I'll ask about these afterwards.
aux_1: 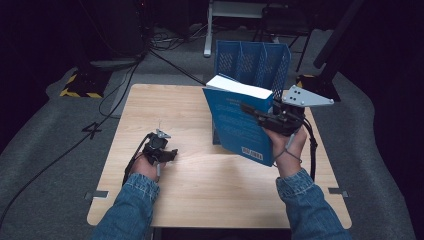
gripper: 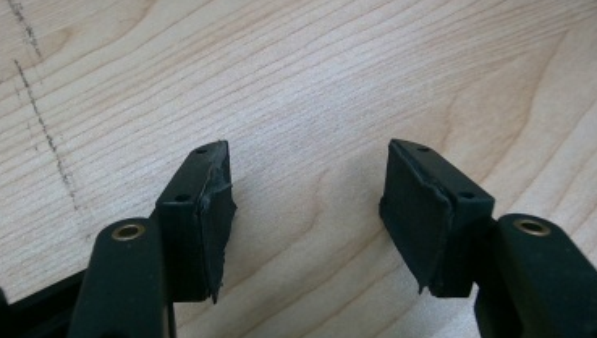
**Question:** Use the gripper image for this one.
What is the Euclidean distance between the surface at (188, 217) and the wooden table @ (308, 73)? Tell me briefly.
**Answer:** The distance is about 7.6 cm.

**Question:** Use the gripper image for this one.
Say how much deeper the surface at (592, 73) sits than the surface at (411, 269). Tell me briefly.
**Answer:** About 4.3 cm further away.

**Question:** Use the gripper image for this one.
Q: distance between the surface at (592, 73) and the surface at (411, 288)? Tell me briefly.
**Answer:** About 10.5 cm.

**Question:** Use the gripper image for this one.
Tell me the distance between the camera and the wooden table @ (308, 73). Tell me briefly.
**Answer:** Depth: 12.5 cm.

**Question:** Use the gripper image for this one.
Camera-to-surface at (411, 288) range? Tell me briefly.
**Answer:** Close to 10.0 cm.

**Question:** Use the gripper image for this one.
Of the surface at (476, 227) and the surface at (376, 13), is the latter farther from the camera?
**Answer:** yes

